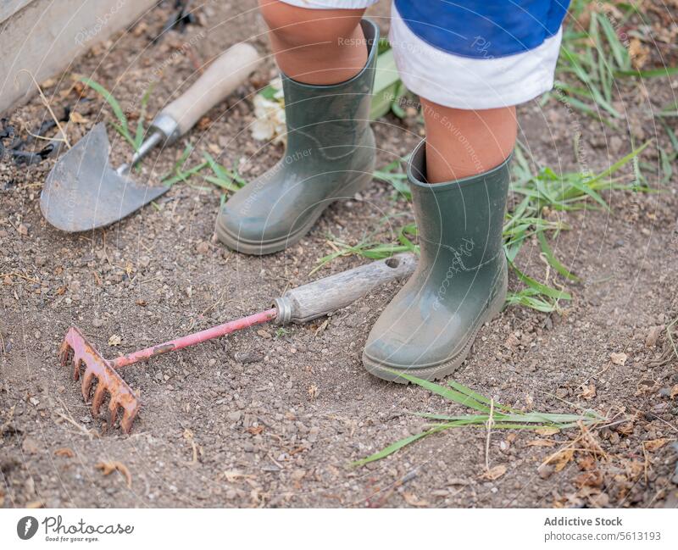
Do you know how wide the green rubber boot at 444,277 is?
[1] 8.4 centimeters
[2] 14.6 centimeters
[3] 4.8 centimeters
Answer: 1
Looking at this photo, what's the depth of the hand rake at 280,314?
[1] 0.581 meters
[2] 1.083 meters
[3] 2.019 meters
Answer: 2
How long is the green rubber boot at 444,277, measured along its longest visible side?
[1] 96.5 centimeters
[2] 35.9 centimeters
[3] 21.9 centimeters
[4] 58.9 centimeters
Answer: 3
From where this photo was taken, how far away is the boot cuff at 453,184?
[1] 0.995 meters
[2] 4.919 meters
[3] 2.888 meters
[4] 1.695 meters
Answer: 1
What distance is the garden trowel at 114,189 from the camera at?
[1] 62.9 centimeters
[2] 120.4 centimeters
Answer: 2
